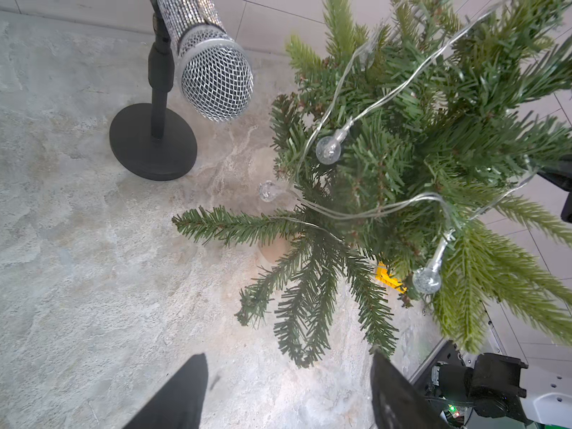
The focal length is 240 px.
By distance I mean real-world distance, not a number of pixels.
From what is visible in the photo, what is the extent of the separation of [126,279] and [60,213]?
0.332ft

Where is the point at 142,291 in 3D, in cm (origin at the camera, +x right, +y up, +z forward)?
(-17.7, -8.9, 29.6)

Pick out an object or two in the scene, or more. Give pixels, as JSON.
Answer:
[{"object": "string lights", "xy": [329, 149]}]

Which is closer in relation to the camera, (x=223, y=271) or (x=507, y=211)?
(x=507, y=211)

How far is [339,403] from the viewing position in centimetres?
36.8

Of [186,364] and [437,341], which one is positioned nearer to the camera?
[186,364]

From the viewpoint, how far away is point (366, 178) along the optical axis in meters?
0.16

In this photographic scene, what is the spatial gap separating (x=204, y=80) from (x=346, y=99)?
95mm

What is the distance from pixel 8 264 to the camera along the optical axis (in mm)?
250

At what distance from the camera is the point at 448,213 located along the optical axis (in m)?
0.15

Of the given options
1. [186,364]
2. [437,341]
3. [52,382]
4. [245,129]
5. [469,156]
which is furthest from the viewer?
[437,341]

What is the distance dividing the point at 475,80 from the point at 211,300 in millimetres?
341

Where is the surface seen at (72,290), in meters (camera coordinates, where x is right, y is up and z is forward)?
(-0.236, -0.079, 0.266)

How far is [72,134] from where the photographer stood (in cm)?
31.7

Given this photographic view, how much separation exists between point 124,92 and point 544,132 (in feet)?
1.54

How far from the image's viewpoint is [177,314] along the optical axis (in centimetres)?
30.6

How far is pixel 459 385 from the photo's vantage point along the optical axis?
0.44 metres

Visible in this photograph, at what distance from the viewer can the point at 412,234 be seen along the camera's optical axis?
0.17 m
